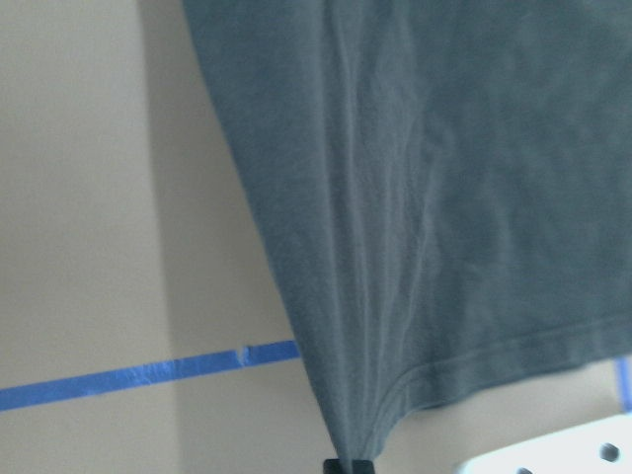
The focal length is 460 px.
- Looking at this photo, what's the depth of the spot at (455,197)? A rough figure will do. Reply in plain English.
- The camera sees the spot at (455,197) at a depth of 11 in.
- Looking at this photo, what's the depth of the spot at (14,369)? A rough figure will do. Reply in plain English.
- The camera sees the spot at (14,369) at a depth of 8 in.
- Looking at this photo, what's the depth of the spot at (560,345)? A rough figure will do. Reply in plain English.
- The camera sees the spot at (560,345) at a depth of 11 in.
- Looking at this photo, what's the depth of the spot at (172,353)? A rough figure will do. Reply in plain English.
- The camera sees the spot at (172,353) at a depth of 9 in.
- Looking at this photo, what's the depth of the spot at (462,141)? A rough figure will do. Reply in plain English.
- The camera sees the spot at (462,141) at a depth of 11 in.
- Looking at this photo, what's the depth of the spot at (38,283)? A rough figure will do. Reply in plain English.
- The camera sees the spot at (38,283) at a depth of 9 in.
